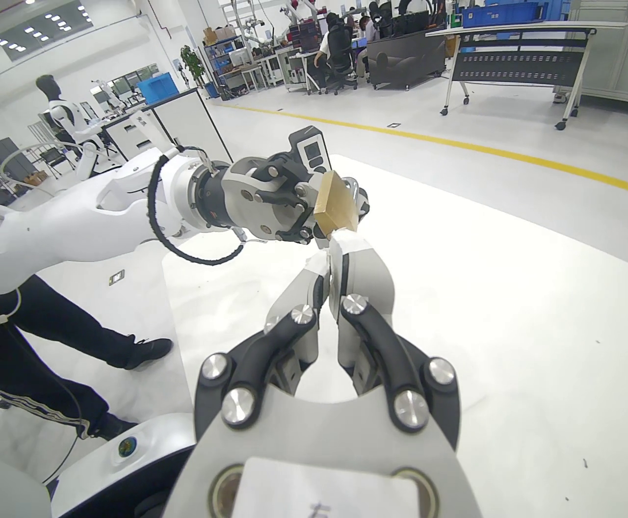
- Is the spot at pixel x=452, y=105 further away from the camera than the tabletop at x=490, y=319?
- yes
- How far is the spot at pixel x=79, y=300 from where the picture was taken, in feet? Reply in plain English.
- Its depth is about 6.1 ft.
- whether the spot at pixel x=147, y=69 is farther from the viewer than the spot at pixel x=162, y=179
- yes
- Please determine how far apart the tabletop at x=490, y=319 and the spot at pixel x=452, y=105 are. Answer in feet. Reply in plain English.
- About 10.5 ft, straight-line.
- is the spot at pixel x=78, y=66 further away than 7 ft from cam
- yes
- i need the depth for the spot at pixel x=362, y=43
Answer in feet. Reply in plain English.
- 13.7 ft, roughly.
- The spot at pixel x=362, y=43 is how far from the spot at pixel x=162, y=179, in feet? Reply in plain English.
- About 18.1 ft, straight-line.
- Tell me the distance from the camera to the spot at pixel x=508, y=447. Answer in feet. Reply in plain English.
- The depth is 0.7 ft.
